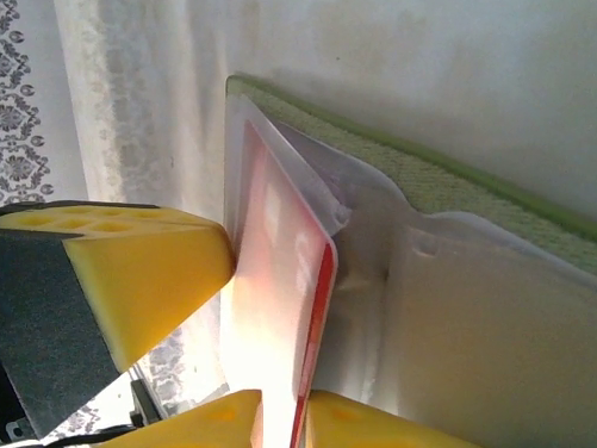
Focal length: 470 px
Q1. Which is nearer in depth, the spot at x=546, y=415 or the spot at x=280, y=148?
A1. the spot at x=546, y=415

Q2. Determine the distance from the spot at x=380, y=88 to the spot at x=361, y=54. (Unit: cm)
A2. around 0.8 centimeters

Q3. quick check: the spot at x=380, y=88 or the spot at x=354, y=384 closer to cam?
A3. the spot at x=380, y=88

